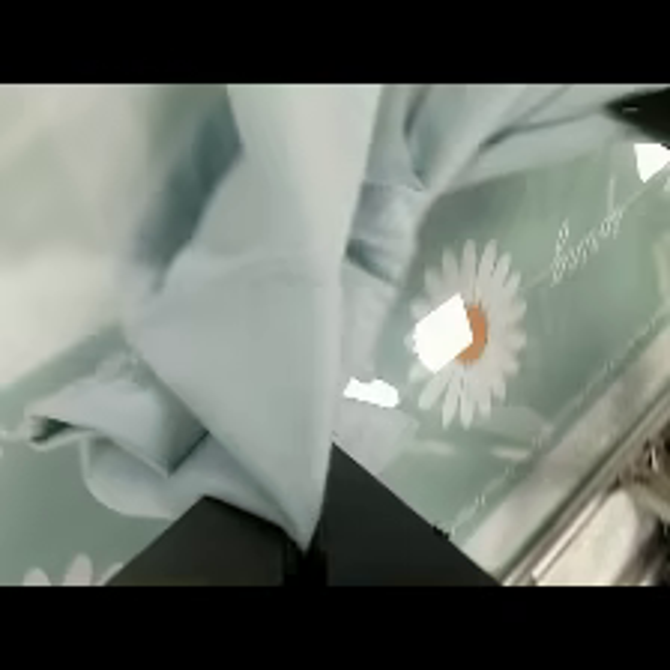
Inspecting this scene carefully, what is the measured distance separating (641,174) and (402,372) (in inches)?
11.46

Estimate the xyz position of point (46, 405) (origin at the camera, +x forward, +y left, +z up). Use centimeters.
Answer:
(30.8, 11.4, -2.5)

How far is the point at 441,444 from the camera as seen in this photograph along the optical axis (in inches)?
18.78

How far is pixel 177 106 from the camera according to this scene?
1.041 ft

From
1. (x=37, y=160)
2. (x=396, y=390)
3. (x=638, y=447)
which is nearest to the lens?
(x=37, y=160)

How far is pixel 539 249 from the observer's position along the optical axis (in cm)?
51.0

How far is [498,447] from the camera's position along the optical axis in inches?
20.29

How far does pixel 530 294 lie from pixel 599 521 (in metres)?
0.226

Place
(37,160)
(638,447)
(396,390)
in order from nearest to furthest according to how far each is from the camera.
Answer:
1. (37,160)
2. (396,390)
3. (638,447)

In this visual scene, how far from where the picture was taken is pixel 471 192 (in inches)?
17.93

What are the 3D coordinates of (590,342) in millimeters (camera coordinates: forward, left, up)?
(571, -222, 3)

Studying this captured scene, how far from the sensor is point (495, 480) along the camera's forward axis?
1.699 feet

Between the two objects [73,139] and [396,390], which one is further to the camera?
[396,390]

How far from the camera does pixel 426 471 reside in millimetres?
472

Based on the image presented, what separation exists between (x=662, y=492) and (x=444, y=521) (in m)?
0.227

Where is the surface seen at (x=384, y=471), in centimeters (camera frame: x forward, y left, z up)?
(44.7, -4.5, -7.7)

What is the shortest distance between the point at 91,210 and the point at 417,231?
0.202 meters

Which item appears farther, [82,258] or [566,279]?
[566,279]

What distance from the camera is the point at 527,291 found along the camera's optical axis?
51.0 cm

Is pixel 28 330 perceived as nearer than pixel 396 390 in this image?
Yes

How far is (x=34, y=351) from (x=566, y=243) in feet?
1.273

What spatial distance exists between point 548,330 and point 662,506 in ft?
0.629

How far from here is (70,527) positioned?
326 mm
